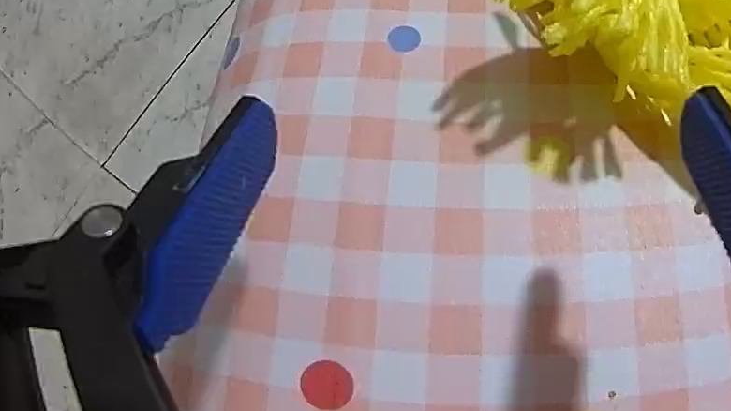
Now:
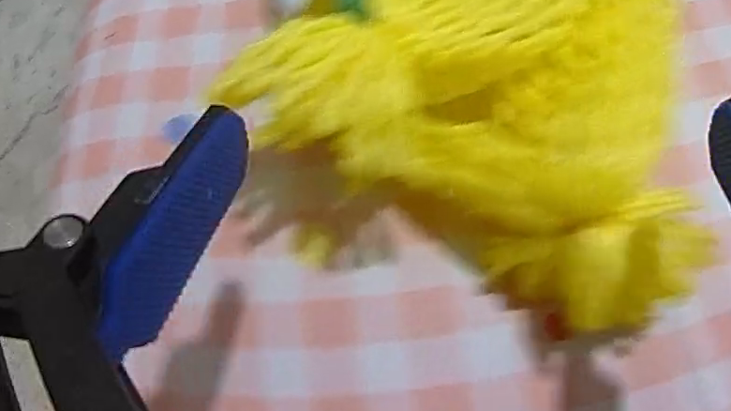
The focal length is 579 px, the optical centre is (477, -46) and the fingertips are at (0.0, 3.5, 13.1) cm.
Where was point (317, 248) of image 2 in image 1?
[549, 159]
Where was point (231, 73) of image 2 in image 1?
out of view
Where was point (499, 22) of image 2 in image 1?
out of view
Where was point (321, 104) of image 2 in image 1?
[616, 8]
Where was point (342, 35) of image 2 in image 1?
out of view
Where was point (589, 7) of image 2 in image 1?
out of view
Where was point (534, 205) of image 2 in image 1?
out of view
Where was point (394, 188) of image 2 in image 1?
[623, 109]
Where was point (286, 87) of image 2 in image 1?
out of view
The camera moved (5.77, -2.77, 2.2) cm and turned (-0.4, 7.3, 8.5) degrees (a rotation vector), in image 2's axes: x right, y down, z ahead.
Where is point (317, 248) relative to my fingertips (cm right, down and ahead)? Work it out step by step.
In image 1: (549, 159)
Lens distortion: too large to triangulate
Estimated depth ~ 15.5 cm
Right of the camera ~ -4.9 cm
Down from the camera ~ 8.9 cm
From the fingertips = (right, down, depth) - fingertips = (-4.9, 8.9, 15.5) - (0.0, 3.5, 13.1) = (-4.9, 5.4, 2.4) cm
Would closing now pinch that exact spot? no
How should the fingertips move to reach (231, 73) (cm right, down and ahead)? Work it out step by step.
In image 1: out of view, so can't triangulate
Estimated depth ~ 13.7 cm
Right of the camera ~ -6.3 cm
Down from the camera ~ 3.1 cm
From the fingertips = (right, down, depth) - fingertips = (-6.3, 3.1, 13.7) - (0.0, 3.5, 13.1) = (-6.3, -0.4, 0.6) cm
Would closing now pinch that exact spot? no
